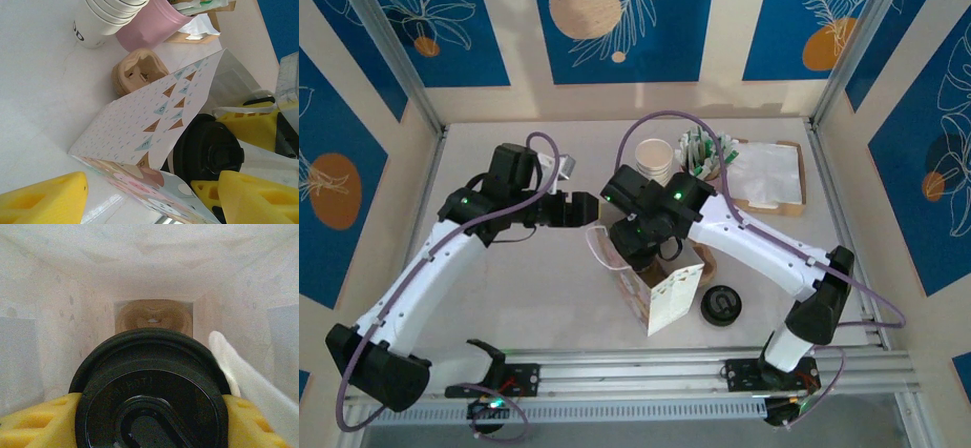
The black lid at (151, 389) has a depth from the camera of 78 mm.
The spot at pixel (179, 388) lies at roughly 77 mm from the camera.
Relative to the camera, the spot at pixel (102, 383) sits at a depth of 77 mm.
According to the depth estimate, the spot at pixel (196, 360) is 89 mm from the camera.
